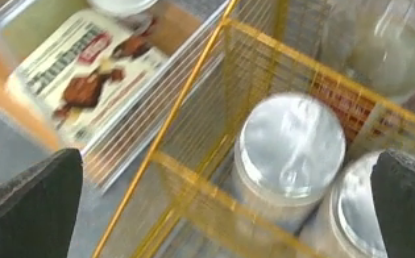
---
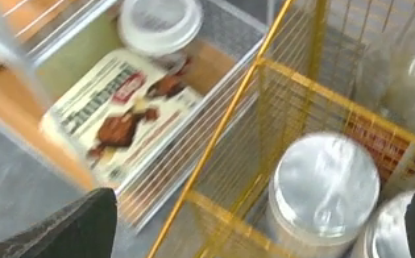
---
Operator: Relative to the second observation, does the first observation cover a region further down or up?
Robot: down
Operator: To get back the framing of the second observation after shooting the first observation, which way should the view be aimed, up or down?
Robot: up
